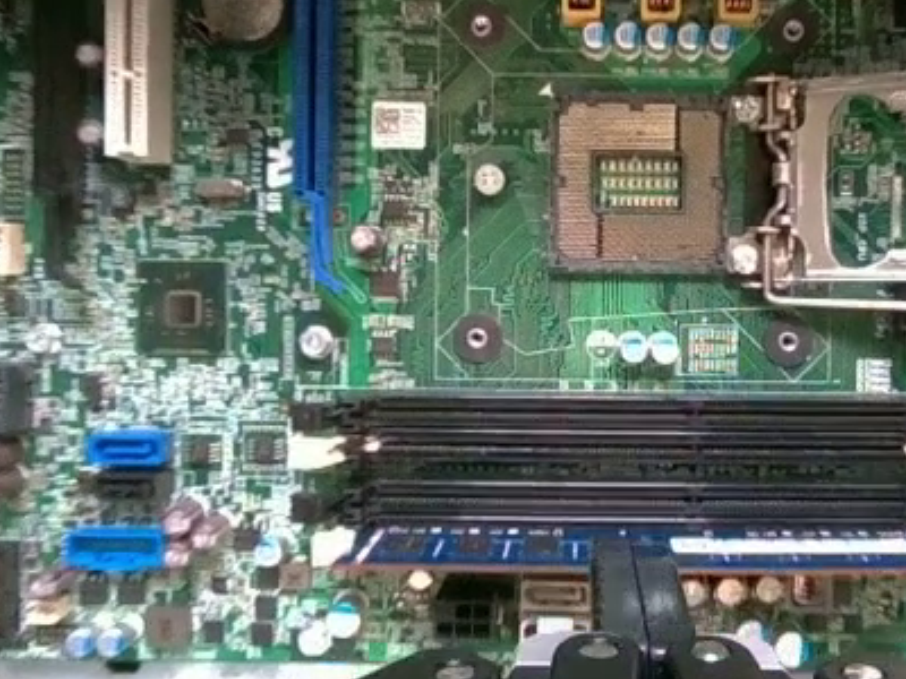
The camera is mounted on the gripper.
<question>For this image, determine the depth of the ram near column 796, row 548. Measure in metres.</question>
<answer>Close to 0.197m.</answer>
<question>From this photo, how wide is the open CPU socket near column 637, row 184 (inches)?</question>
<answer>Close to 1.6in.</answer>
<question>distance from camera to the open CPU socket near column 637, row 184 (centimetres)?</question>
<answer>Approximately 21.5cm.</answer>
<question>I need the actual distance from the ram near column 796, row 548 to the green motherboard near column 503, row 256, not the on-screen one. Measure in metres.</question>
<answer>About 0.095m apart.</answer>
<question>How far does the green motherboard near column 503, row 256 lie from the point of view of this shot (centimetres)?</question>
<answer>21.6cm or so.</answer>
